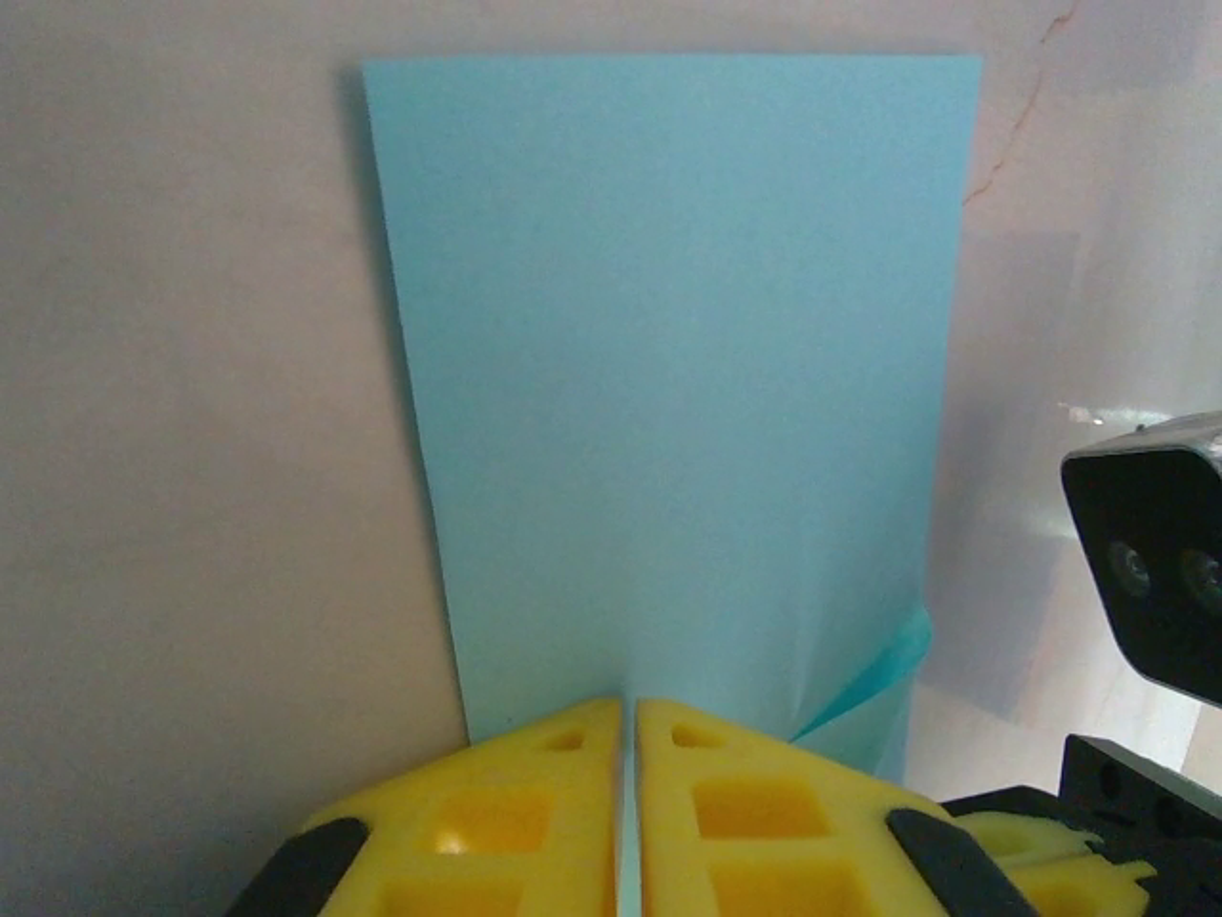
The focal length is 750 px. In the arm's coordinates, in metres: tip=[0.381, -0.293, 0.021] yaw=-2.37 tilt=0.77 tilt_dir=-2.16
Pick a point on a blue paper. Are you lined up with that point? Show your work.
Blue paper: at (676, 266)
Spot straight below the gripper: (617, 732)
Gap right in the image ≈ 0.008 m
Gap up in the image ≈ 0.057 m
Image right, in the arm's axes = (cos(yaw), sin(yaw)) = (cos(-2.37), sin(-2.37)) = (-0.717, -0.697)
Image up, in the arm's axes = (-sin(yaw), cos(yaw)) = (0.697, -0.717)
Move = gap right × image right + gap up × image up = 0.008 × (-0.717, -0.697) + 0.057 × (0.697, -0.717) = (0.034, -0.046) m
Goal = tip + move = (0.381, -0.293) + (0.034, -0.046) = (0.415, -0.339) m
Distance to move = √(0.034² + (-0.046)²) = 0.057 m
Lined up (within 0.02 m)? 0.057 ≥ 0.02, so no
